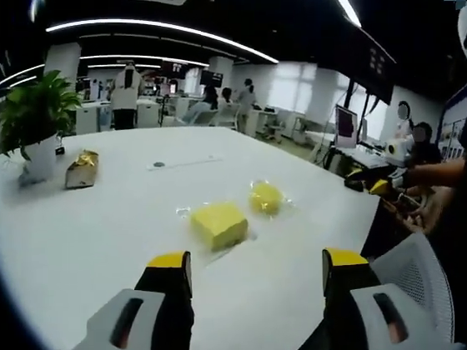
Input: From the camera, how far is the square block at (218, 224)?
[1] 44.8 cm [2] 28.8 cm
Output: [2]
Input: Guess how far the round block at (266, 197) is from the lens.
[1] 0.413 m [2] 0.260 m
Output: [1]
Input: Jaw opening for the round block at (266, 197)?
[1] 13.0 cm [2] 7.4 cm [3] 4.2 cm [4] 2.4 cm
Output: [2]
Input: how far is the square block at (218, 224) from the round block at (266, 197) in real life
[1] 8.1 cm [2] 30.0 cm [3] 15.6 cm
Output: [3]
